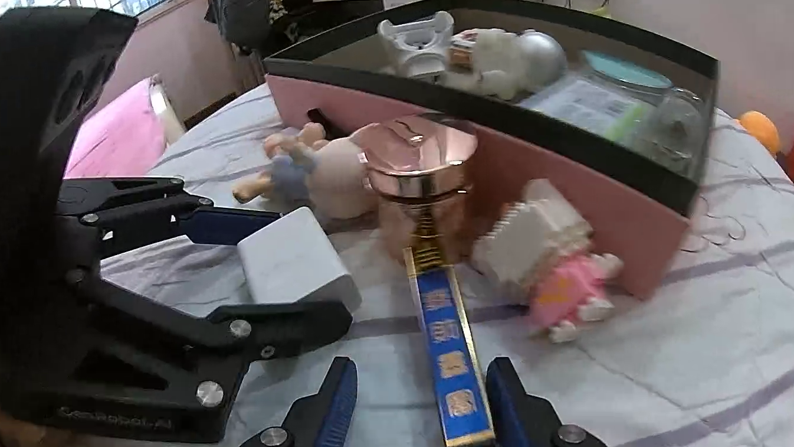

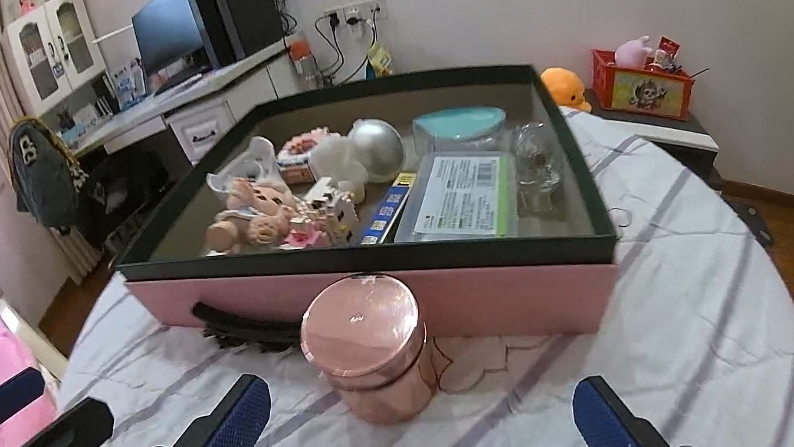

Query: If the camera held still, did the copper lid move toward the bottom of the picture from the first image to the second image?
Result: yes
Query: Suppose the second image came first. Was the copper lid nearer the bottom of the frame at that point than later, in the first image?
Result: yes
